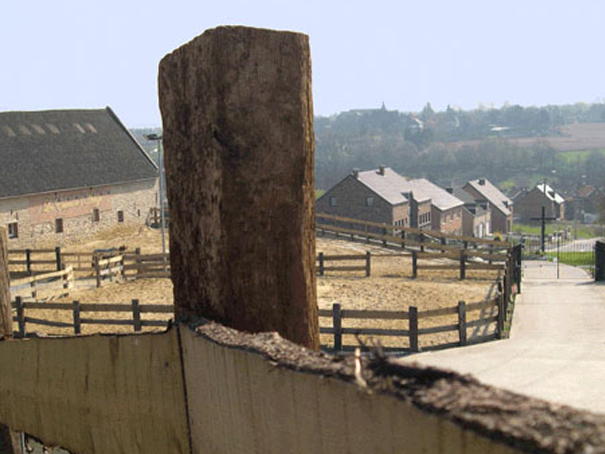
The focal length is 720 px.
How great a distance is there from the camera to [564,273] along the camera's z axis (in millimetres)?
39631

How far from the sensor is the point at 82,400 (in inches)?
83.7

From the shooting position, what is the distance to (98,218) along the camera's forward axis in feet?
128

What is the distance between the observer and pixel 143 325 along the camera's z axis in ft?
52.1

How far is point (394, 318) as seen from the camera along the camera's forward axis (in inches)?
579

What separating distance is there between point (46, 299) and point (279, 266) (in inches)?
861

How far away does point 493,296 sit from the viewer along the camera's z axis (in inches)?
843

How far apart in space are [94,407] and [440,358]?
1274 centimetres

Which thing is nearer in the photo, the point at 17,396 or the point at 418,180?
the point at 17,396

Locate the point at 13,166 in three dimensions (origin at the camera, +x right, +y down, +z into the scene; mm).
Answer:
(-14709, -3082, 36215)

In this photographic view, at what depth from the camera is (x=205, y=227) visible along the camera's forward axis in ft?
6.02

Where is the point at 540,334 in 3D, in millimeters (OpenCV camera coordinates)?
(5605, 2514, 16974)

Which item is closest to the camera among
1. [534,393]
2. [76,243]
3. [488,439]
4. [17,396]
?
[488,439]

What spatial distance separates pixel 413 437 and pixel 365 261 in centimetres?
2684

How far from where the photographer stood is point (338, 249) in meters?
31.7

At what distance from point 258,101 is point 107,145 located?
142 feet

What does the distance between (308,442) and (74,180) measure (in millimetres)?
38746

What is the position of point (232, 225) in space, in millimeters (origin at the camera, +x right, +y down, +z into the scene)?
(-175, -3, 1792)

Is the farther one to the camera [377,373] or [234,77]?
[234,77]

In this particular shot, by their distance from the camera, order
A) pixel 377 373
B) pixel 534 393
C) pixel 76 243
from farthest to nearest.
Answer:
1. pixel 76 243
2. pixel 534 393
3. pixel 377 373

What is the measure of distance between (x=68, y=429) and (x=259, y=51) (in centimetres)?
133

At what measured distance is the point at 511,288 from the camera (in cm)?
2234

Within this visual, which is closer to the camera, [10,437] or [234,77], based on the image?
[234,77]
